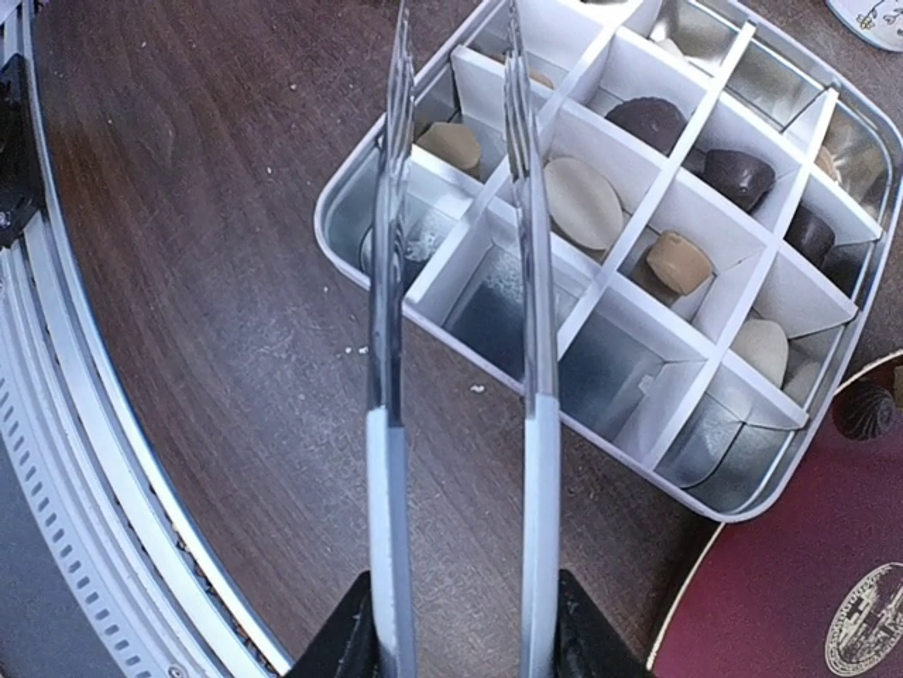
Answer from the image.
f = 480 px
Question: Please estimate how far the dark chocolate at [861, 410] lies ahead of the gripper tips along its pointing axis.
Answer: 3 inches.

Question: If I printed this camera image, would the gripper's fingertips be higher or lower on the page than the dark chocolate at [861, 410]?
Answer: Lower.

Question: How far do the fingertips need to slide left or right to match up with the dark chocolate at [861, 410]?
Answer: 7 inches right.

